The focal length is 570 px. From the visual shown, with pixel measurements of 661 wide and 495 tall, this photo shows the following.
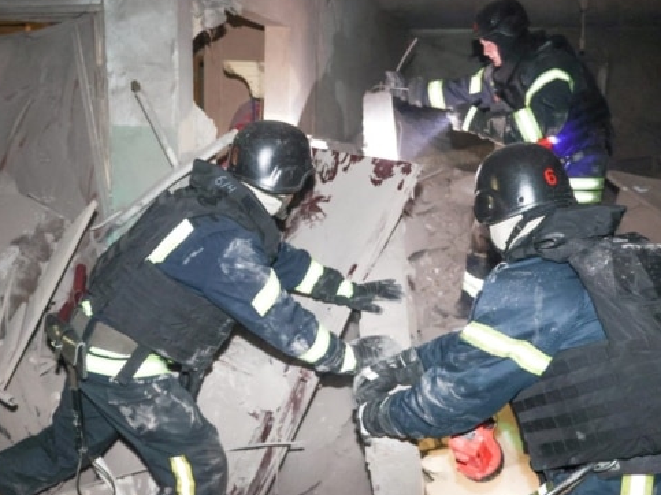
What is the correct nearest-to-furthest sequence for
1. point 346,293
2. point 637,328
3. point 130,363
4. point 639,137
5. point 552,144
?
point 637,328 < point 130,363 < point 346,293 < point 552,144 < point 639,137

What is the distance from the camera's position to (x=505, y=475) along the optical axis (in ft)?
10.0

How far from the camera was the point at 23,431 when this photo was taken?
3.50 m

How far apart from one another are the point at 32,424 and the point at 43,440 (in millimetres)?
893

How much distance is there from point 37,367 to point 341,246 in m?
2.10

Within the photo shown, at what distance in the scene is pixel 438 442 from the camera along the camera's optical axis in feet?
10.5

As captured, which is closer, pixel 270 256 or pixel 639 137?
pixel 270 256

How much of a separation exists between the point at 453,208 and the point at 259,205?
3.19 m

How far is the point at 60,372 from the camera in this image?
12.1 ft

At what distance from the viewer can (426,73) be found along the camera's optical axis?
32.7 ft

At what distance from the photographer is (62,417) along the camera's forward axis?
2691mm

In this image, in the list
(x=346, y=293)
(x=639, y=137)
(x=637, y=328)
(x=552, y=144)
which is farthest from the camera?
(x=639, y=137)

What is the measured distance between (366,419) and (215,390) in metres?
1.24

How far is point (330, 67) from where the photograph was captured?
5.97 m

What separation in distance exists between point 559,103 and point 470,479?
8.09ft

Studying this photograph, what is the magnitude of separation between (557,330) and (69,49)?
12.8 ft

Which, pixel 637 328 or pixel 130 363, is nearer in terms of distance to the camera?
pixel 637 328

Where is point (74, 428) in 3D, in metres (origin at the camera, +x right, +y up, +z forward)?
(-1.21, -0.85, 2.66)

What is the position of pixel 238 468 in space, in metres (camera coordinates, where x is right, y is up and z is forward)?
(-0.50, -1.20, 3.08)

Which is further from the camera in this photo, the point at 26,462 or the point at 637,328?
the point at 26,462

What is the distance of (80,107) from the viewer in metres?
4.17

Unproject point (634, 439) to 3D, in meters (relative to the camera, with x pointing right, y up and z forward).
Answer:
(0.96, -0.61, 1.81)

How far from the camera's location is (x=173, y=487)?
8.15ft
